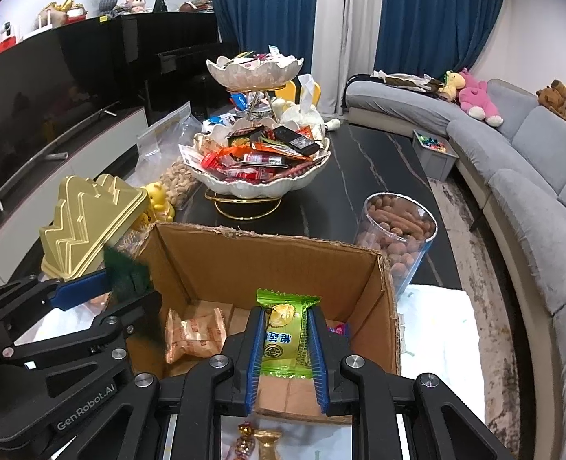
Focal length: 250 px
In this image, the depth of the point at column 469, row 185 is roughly 110 cm.
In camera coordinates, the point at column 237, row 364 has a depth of 7 cm.
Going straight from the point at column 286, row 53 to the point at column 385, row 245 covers 236 cm.
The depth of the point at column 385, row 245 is 26 cm.
